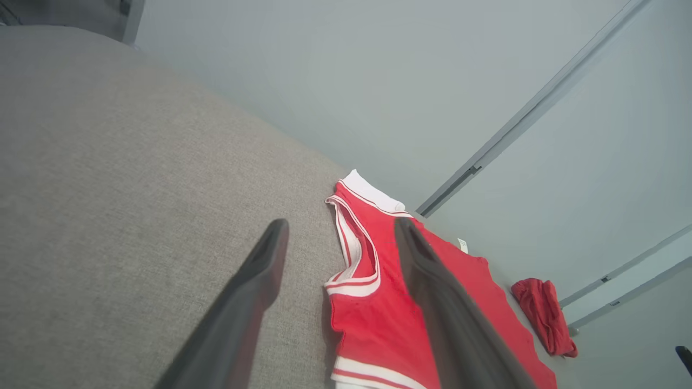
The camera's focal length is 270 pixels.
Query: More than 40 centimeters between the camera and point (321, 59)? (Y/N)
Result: Y
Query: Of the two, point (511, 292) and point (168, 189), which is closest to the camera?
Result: point (168, 189)
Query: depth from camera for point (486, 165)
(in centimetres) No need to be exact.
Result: about 86 centimeters
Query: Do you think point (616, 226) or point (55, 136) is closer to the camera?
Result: point (55, 136)
